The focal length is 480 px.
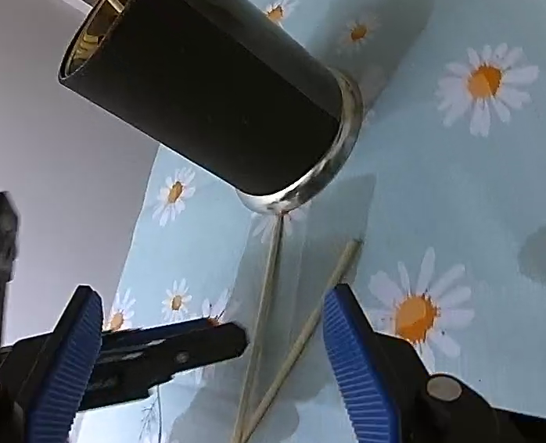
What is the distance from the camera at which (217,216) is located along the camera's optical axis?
377mm

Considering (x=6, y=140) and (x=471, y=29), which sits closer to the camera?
(x=471, y=29)

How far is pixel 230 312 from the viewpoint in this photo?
12.58 inches

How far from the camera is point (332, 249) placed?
11.02 inches

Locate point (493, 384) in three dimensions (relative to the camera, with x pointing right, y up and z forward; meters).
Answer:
(0.096, -0.070, 0.182)

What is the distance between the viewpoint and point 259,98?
265 mm

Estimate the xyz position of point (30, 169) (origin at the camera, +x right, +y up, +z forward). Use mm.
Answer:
(-782, 161, 1408)

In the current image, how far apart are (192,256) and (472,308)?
23.4 centimetres

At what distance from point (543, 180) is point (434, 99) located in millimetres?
90

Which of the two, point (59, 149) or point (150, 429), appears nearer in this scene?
point (150, 429)

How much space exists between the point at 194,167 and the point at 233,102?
183 mm

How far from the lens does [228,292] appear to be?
1.082 ft

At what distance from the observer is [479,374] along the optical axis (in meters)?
0.189

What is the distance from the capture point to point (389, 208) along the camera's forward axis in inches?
10.32

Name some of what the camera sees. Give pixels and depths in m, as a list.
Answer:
- chopsticks [292, 359]: 0.263 m
- tablecloth [486, 206]: 0.218 m
- holder [213, 89]: 0.250 m

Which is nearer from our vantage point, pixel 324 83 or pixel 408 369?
pixel 408 369

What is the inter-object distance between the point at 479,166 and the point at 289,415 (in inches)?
6.46

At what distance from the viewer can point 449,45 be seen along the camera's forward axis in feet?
0.887
